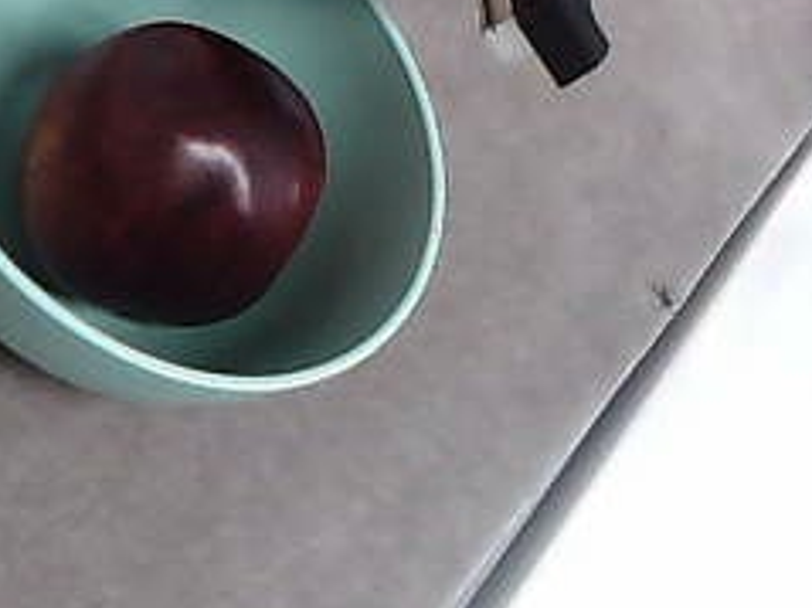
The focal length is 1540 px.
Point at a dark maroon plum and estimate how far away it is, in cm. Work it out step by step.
Location: (174, 147)
Edges: (105, 304), (236, 43)
Size in pixels = √((236 − 105)² + (304 − 43)²) = 292 px
Actual size ≈ 5.9 cm
Depth = focal length × actual size / size in pixels = 1540 × 5.9 / 292 = 31.1 cm
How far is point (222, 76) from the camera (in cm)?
30.6
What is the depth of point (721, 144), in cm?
48.6
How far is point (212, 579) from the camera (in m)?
0.341
